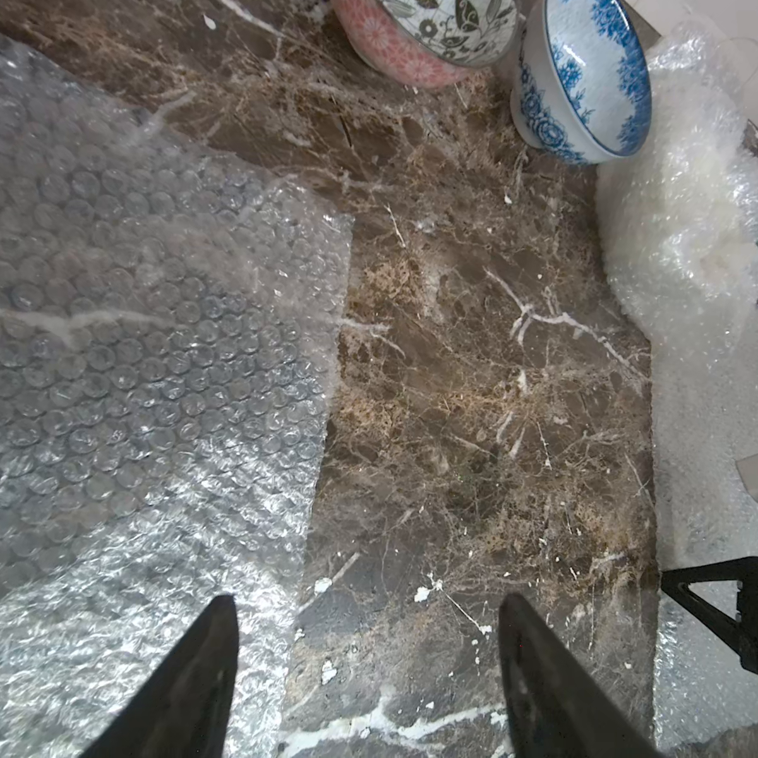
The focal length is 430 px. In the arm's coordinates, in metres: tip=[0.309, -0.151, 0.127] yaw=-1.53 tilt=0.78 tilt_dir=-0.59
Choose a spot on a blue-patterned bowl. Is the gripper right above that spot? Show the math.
Blue-patterned bowl: pixel (597, 67)
Where the gripper would land: (239, 529)
Offset right in the image ≈ 0.241 m
Offset up in the image ≈ 0.293 m
Image right, in the arm's axes = (cos(yaw), sin(yaw)) = (cos(-1.53), sin(-1.53)) = (0.041, -0.999)
Image up, in the arm's axes = (-sin(yaw), cos(yaw)) = (0.999, 0.041)
Move = offset right · image right + offset up · image up = 0.241 · (0.041, -0.999) + 0.293 · (0.999, 0.041) = (0.303, -0.229) m
Target = tip + move = (0.309, -0.151) + (0.303, -0.229) = (0.612, -0.380) m
Length of the move = √(0.303² + (-0.229)²) = 0.380 m
Lined up (within 0.02 m)? 0.380 ≥ 0.02, so no
